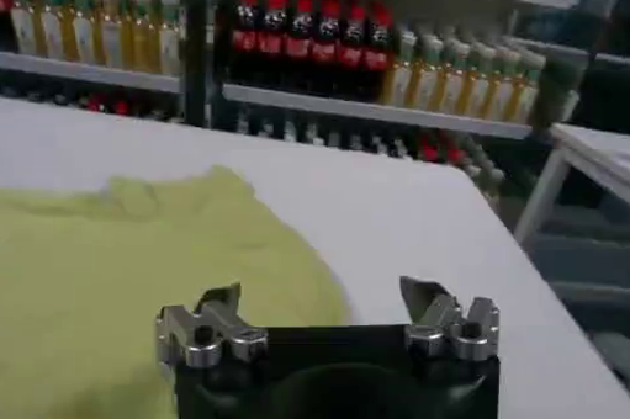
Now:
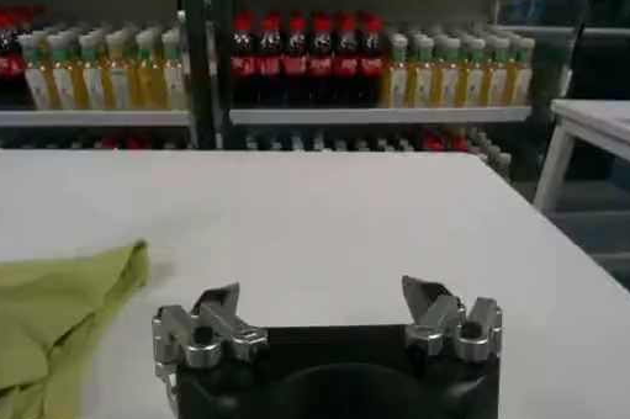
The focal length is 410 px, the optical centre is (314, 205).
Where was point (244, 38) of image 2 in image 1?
[248, 11]
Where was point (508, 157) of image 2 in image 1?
[501, 173]
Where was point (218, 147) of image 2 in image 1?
[207, 119]
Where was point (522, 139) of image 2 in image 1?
[517, 158]
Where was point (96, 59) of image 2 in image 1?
[90, 9]
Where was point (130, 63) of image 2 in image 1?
[124, 19]
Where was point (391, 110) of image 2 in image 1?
[390, 108]
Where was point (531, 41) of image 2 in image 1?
[542, 58]
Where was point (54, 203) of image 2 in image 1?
[5, 159]
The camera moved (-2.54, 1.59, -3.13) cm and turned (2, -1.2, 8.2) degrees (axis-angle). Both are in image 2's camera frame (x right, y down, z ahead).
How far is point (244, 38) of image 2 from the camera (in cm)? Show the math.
In image 1: (248, 11)
Lens distortion: small
Without the rotation = (248, 11) rotated by (-2, 1.2, -8.2) degrees = (232, 39)
Disparity in x = 232 - 244 = -12 px
Pixels from centre = 232 - 314 = -82 px
Depth = (focal length × move right - pixels from centre × move ahead) / disparity = (410 × (-2.54) - (-82) × (-3.13)) / (-12) = (-1041.4 - 256.66) / (-12) = -1298.06 / (-12) = 108.2 cm
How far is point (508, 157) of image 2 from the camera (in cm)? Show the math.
In image 1: (501, 173)
Lens distortion: small
Without the rotation = (501, 173) rotated by (-2, 1.2, -8.2) degrees = (505, 160)
Disparity in x = 505 - 508 = -3 px, too small to triangulate
Depth by eye ≈ 126.7 cm
